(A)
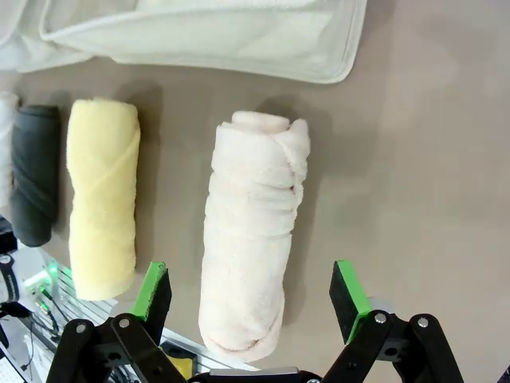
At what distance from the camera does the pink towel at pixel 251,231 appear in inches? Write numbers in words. Eight inches.
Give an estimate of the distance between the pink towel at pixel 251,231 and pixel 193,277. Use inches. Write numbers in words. Five inches.
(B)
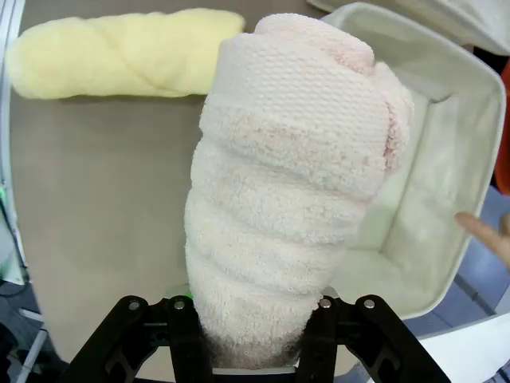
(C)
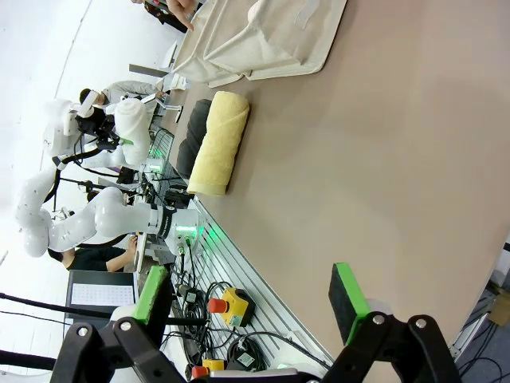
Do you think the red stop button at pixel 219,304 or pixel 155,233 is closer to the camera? The red stop button at pixel 219,304.
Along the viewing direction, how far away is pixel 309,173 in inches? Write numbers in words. Fifteen inches.
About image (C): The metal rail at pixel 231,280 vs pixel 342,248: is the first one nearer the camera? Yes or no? No.
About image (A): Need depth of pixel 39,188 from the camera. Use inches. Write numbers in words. Twelve inches.
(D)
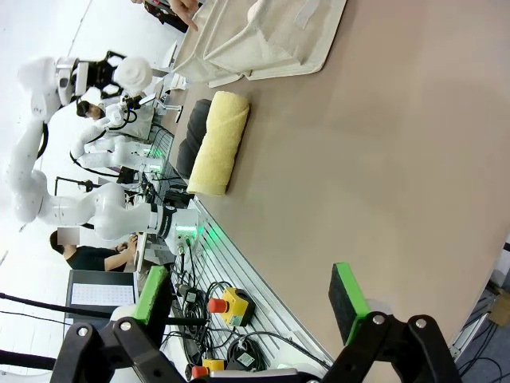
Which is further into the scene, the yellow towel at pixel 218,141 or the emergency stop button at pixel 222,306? The emergency stop button.
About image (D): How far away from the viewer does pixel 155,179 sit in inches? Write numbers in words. Eighty-three inches.
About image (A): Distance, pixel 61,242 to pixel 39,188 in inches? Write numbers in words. Four inches.
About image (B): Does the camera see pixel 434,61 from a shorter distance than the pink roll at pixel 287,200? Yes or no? No.
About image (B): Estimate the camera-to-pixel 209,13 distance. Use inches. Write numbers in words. Eight inches.
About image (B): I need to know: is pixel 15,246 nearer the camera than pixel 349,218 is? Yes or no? No.
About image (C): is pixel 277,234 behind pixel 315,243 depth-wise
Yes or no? Yes.
